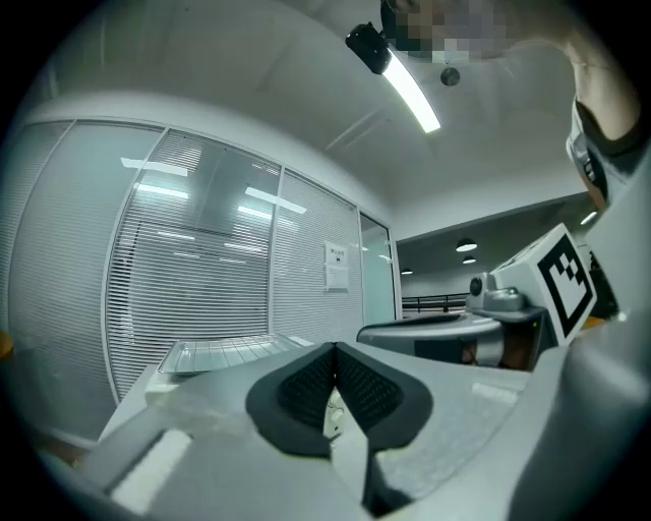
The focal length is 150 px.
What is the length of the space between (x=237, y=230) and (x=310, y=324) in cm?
91.8

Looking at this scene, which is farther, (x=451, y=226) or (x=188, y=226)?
(x=451, y=226)

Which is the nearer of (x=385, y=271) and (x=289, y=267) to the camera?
(x=289, y=267)

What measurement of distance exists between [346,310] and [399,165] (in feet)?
8.610

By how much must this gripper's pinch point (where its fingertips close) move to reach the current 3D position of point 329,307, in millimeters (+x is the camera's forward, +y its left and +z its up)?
(1264, 1, -342)

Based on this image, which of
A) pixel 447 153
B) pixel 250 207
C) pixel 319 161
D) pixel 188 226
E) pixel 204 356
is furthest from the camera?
pixel 447 153

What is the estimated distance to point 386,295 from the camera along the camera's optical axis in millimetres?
2101

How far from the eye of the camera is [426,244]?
2.972 m

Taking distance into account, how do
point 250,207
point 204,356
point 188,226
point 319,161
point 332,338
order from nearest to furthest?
1. point 204,356
2. point 188,226
3. point 250,207
4. point 332,338
5. point 319,161

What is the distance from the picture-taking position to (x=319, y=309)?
4.269 feet

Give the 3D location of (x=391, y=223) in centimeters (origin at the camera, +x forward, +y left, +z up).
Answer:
(249.0, -108.9, 72.2)

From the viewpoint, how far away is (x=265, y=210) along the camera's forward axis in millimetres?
1124

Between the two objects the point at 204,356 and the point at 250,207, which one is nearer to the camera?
the point at 204,356

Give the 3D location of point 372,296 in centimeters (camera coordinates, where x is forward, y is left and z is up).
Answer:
(188.4, -56.8, -40.5)

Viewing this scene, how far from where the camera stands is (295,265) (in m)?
1.222

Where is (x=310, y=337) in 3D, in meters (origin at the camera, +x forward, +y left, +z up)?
(1.196, 0.145, -0.603)

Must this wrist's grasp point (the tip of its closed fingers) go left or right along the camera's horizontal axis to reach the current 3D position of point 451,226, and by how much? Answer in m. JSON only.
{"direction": "right", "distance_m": 1.816}

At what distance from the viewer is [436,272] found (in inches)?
121.64

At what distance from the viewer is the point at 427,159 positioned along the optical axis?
6.847 ft

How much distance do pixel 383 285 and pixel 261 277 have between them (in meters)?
1.686

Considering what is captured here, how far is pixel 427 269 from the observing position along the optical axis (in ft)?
10.640

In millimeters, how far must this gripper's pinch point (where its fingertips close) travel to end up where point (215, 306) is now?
1011

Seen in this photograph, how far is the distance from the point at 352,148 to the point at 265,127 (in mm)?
1329

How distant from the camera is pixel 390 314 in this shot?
2107mm

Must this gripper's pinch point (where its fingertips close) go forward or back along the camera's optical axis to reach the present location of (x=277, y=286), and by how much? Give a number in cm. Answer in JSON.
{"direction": "forward", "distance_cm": 98.3}

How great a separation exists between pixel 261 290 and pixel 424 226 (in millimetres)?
2459

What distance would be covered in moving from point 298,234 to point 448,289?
3399mm
